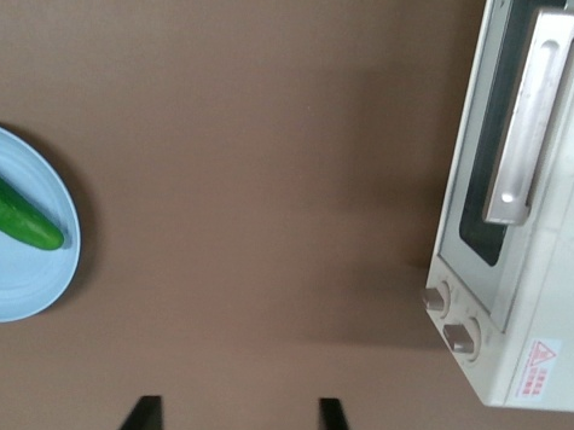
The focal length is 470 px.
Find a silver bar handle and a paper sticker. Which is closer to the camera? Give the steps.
Silver bar handle: pixel (556, 24), depth ≈ 27.6 cm
Paper sticker: pixel (543, 350), depth ≈ 33.2 cm
Comparison: 27.6 < 33.2
Closer: silver bar handle
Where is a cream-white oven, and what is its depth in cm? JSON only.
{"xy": [540, 296], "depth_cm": 31.8}
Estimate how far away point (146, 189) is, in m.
0.497
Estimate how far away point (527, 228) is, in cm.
31.3
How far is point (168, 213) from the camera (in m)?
0.507
